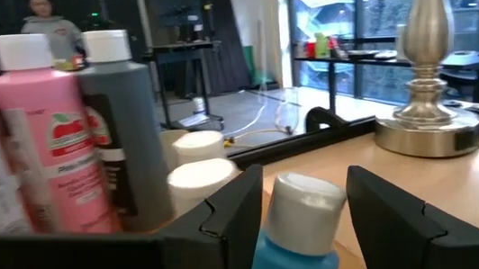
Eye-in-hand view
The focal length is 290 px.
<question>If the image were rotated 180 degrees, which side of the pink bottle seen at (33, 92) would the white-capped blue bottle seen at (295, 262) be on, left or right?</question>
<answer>left</answer>
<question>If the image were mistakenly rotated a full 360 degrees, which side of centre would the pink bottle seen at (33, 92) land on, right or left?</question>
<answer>left</answer>
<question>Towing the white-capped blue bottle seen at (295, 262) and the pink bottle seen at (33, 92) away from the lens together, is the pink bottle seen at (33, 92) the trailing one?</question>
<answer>no</answer>
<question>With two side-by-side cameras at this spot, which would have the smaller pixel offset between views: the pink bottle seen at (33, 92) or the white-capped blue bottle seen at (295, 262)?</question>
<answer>the pink bottle</answer>
